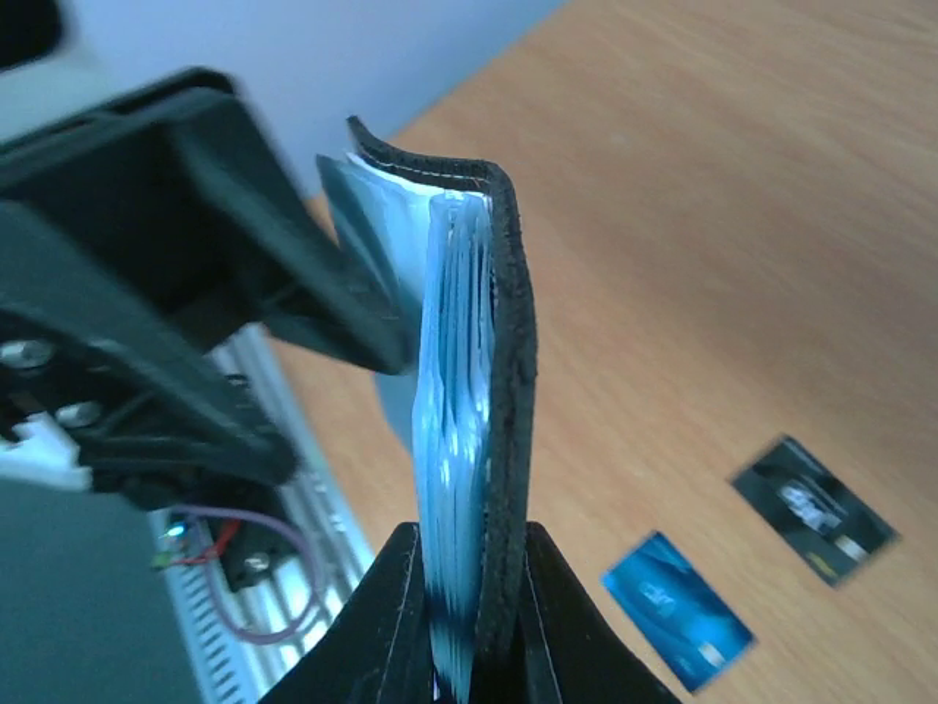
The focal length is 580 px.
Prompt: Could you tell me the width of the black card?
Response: 52 mm.

